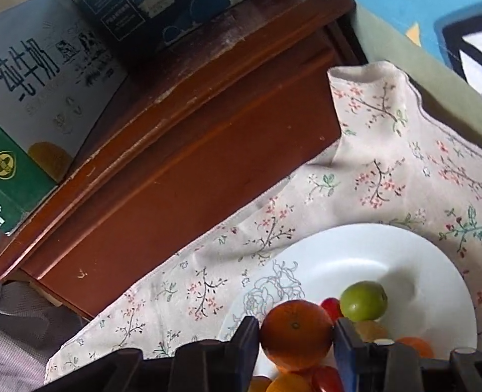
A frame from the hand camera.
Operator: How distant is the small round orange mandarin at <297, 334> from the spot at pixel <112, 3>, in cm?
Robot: approximately 53.9 cm
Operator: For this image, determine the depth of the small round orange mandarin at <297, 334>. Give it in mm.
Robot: approximately 130 mm
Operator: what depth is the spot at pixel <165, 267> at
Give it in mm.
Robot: approximately 427 mm
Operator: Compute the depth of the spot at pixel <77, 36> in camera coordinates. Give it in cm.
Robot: approximately 48.3 cm
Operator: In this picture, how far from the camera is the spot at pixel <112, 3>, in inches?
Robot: approximately 19.2 in
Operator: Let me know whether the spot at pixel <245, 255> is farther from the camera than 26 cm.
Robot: yes
